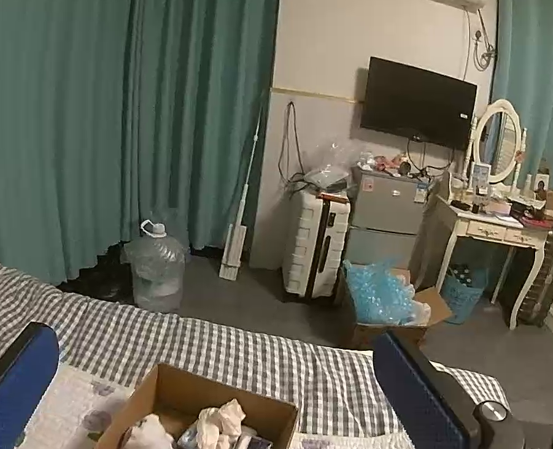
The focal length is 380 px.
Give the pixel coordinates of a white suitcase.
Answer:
(312, 245)

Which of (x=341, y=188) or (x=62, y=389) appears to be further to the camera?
(x=341, y=188)

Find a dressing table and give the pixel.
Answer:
(493, 228)

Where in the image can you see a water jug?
[154, 266]

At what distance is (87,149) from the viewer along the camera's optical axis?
1819 mm

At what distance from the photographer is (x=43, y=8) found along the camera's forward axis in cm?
117.3

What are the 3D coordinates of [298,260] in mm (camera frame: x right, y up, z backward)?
(122, -194, -2060)

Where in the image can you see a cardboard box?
(169, 386)

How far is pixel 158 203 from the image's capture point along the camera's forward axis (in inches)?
96.48

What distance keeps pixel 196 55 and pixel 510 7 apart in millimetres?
2132

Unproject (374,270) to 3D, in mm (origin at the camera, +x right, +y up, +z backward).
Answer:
(478, -223, -1795)

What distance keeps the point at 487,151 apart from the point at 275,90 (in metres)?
1.432

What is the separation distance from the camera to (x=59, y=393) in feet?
1.693

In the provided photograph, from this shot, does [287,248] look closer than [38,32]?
No

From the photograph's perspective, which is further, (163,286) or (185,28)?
(185,28)

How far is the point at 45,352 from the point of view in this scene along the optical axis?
0.296 feet

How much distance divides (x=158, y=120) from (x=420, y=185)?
162.7cm

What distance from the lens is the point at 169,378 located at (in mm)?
519

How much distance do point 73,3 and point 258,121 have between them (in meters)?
1.290

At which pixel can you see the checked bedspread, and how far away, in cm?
(218, 346), 71.4 cm

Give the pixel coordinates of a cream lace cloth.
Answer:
(221, 422)

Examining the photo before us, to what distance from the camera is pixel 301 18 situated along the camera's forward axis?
6.695ft

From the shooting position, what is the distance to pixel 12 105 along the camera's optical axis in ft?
3.785
